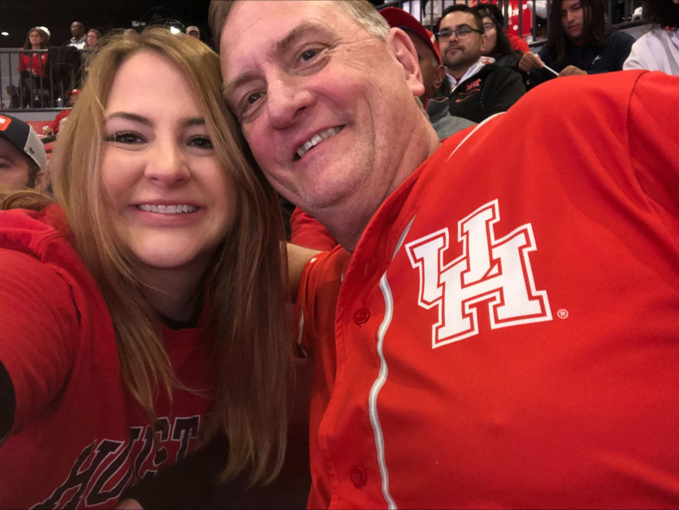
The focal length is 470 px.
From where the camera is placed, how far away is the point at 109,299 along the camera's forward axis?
103 cm

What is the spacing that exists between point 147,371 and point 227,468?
0.47 meters

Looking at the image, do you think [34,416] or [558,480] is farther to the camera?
[34,416]

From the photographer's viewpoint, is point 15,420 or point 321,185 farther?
point 321,185

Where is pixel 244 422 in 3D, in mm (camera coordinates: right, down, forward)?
(-265, 466, 1292)

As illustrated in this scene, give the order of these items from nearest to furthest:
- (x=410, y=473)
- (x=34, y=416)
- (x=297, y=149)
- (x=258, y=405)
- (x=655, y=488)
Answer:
1. (x=655, y=488)
2. (x=410, y=473)
3. (x=34, y=416)
4. (x=297, y=149)
5. (x=258, y=405)

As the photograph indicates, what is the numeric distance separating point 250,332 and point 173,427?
0.30 meters

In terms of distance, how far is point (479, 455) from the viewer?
0.58 meters

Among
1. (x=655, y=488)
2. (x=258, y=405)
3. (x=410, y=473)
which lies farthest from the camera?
(x=258, y=405)

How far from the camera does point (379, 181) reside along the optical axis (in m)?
0.94

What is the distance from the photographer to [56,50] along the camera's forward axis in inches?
296

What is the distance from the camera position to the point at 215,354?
1.25m

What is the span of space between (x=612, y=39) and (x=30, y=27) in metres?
13.3

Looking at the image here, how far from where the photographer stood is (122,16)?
441 inches

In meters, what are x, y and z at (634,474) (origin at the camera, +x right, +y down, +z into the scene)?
(0.33, 0.25, 0.53)

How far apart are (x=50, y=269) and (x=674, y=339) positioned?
3.24 feet

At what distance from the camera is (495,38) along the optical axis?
3467mm

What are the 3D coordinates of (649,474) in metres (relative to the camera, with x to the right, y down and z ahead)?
(0.35, 0.25, 0.53)

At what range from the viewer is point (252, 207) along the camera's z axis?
1199 mm

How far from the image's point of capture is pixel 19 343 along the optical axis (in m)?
0.71

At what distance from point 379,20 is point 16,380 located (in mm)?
1011

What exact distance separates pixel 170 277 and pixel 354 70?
68cm

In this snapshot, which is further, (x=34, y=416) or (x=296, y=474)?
(x=296, y=474)
